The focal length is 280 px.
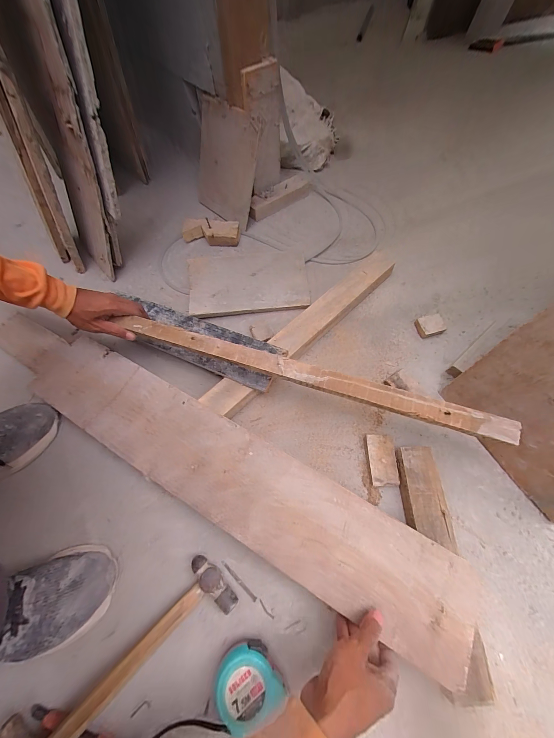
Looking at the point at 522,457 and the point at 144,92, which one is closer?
the point at 522,457

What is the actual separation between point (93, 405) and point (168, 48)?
3.183ft

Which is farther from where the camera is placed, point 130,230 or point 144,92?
point 144,92

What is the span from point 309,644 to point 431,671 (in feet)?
0.511

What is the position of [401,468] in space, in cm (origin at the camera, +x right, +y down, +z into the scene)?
(21.0, 16.7, 47.0)

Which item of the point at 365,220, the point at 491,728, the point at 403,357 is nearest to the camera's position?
the point at 491,728

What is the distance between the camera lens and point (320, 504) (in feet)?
1.417

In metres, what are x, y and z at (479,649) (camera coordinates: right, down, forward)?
(0.264, 0.366, 0.363)

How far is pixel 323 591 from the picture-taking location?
1.265 feet

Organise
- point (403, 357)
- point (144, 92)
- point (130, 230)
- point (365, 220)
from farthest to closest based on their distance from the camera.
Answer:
1. point (144, 92)
2. point (130, 230)
3. point (365, 220)
4. point (403, 357)

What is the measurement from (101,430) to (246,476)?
26.9 cm

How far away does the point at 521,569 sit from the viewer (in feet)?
1.413

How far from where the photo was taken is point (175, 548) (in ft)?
1.477

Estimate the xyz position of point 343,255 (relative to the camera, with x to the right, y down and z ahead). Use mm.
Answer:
(169, -290, 709)

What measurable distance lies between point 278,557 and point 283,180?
0.942 metres

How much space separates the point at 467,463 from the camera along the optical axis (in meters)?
0.500

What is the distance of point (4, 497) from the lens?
0.483 m

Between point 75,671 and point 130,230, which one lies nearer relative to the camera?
point 75,671

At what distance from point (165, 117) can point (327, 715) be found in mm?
1451

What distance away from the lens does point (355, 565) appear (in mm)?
398

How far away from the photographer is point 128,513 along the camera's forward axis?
1.562ft

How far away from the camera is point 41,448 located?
1.710ft

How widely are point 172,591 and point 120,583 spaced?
82 mm
